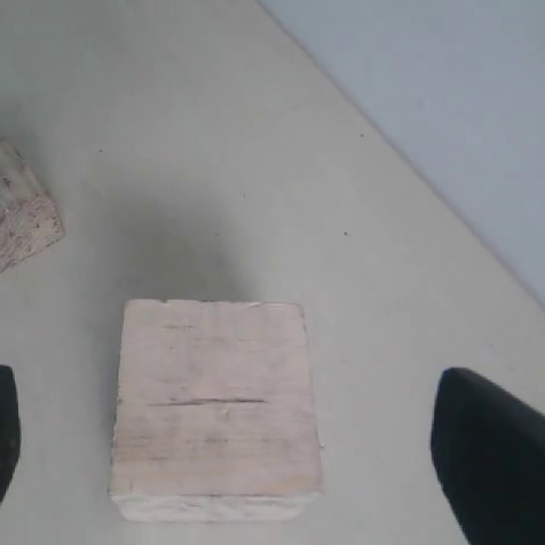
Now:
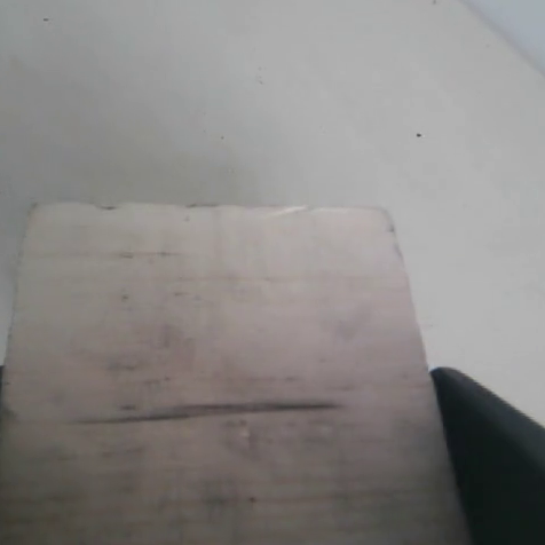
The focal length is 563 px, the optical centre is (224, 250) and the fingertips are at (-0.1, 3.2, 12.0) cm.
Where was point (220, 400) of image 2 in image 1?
[214, 397]
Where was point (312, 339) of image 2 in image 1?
[257, 370]
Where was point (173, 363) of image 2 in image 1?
[193, 379]
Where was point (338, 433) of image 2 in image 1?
[266, 413]
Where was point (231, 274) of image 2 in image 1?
[221, 337]
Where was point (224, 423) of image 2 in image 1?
[216, 407]
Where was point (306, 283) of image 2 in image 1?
[257, 342]
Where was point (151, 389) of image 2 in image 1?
[183, 391]
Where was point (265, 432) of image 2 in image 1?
[233, 411]
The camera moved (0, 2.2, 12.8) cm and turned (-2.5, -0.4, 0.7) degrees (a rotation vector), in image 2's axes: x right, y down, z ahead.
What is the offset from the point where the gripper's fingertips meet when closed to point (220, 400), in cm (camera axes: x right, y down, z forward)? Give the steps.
Match in image 1: (214, 397)
Lens distortion: small
Corrected for the turn = (214, 397) rotated by (2.5, 0.4, -0.7) degrees = (220, 371)
Disparity in y = 371 − 400 = -29 px
Pixels from centre = 371 − 250 = 121 px
Depth = (focal length × move down − pixels from centre × move ahead) / disparity = (563 × 2.2 − 121 × 12.8) / (-29) = (1238.6 − 1548.8) / (-29) = -310.2 / (-29) = 10.7 cm
Right of the camera = (x − centre x) × depth / focal length = (220 − 224) × 10.7 / 563 = -0.1 cm
Down from the camera = (y − centre y) × depth / focal length = (400 − 250) × 10.7 / 563 = 2.9 cm
From the fingertips = (right, down, depth) − fingertips = (-0.1, 2.9, 10.7) − (-0.1, 3.2, 12.0) = (0.0, -0.3, -1.3) cm
Would closing now pinch that exact spot? yes
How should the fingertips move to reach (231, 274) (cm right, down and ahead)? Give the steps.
Match in image 1: (221, 337)
Lens distortion: small
Corrected for the turn = (221, 337) rotated by (2.5, 0.4, -0.7) degrees = (226, 312)
Disparity in y = 312 − 274 = 38 px
Pixels from centre = 312 − 250 = 62 px
Depth = (focal length × move down − pixels from centre × move ahead) / disparity = (563 × 2.2 − 62 × 12.8) / 38 = (1238.6 − 793.6) / 38 = 445 / 38 = 11.7 cm
Right of the camera = (x − centre x) × depth / focal length = (231 − 224) × 11.7 / 563 = 0.1 cm
Down from the camera = (y − centre y) × depth / focal length = (274 − 250) × 11.7 / 563 = 0.5 cm
From the fingertips = (right, down, depth) − fingertips = (0.1, 0.5, 11.7) − (-0.1, 3.2, 12.0) = (0.2, -2.7, -0.3) cm
Would closing now pinch that exact spot? no
